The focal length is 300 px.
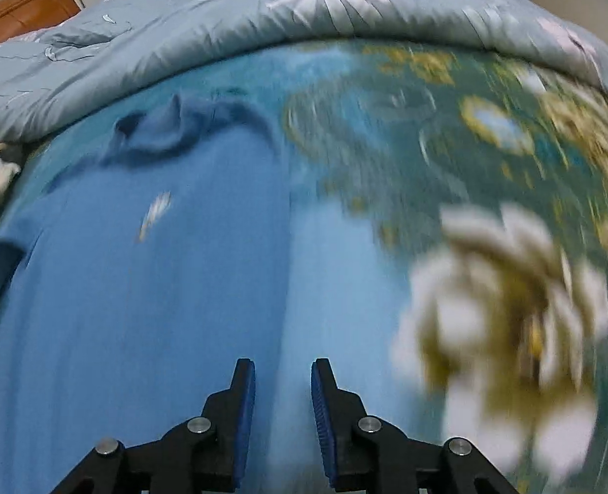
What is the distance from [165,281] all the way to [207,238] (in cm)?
3.8

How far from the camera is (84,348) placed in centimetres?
15.6

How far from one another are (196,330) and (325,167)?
0.463ft

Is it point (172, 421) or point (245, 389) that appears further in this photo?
point (172, 421)

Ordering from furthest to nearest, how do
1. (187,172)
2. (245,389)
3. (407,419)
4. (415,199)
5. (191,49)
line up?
(191,49) → (187,172) → (415,199) → (407,419) → (245,389)

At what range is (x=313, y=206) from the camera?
0.636ft

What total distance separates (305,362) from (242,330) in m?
0.037

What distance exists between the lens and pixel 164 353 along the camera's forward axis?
0.483ft

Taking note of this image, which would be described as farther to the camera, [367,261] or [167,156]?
[167,156]

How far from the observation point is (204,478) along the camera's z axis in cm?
5.7

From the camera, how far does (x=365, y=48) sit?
1.131 feet

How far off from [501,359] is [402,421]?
2.36 inches

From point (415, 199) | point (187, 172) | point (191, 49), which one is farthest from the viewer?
point (191, 49)

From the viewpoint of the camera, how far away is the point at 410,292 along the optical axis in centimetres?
14.9

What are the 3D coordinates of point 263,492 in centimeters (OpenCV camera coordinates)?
(-1.7, 11.1, 10.3)

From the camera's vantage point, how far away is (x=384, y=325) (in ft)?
0.463

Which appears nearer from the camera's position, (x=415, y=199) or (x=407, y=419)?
(x=407, y=419)

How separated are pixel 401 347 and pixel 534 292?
0.297 ft

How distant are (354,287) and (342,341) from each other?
0.100 feet

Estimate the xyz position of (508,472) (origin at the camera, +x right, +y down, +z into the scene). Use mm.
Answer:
(101, 99, 86)

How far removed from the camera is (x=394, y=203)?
185 millimetres

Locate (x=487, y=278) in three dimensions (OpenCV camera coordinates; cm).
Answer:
(10.2, 1.4, 14.5)

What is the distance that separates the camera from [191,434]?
2.55 inches
